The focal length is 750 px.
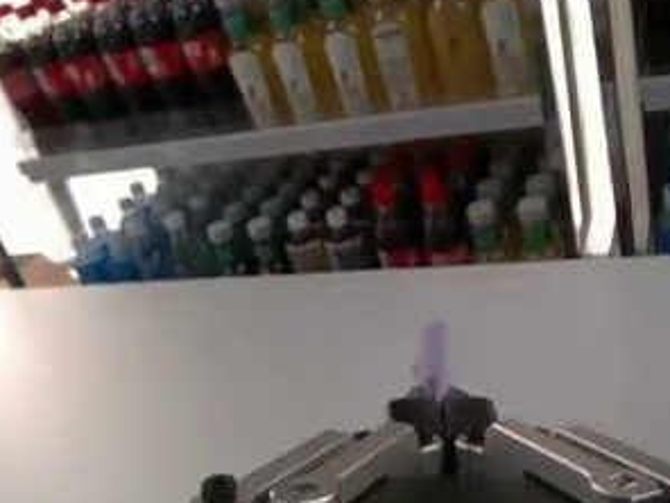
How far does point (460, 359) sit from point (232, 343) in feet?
0.47

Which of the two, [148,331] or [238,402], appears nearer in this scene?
[238,402]

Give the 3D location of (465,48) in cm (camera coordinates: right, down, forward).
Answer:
(16.2, -25.0, 91.4)

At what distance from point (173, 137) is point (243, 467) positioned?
0.86 metres

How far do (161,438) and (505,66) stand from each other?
2.168ft

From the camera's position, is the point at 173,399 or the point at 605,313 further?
the point at 173,399

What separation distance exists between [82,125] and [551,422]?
108.2 cm

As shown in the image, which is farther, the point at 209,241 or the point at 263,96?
the point at 209,241

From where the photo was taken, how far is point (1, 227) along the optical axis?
8.098 ft

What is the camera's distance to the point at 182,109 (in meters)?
1.14

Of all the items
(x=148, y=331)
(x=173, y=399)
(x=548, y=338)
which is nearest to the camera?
(x=548, y=338)

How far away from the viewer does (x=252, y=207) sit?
1269mm

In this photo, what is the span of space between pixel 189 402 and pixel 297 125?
2.250ft

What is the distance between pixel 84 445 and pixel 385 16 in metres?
0.69

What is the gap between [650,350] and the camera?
329mm

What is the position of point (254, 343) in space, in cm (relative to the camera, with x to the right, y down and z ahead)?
(-4.5, 5.2, 43.8)

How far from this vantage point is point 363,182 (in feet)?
3.92

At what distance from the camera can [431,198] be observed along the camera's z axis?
3.352 feet

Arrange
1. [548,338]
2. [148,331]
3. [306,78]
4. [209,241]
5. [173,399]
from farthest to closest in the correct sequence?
[209,241], [306,78], [148,331], [173,399], [548,338]

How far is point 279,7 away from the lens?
0.99m

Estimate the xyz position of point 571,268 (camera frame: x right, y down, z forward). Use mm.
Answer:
(130, 9, 402)

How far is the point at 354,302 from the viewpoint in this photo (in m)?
0.44

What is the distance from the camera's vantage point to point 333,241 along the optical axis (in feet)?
3.63
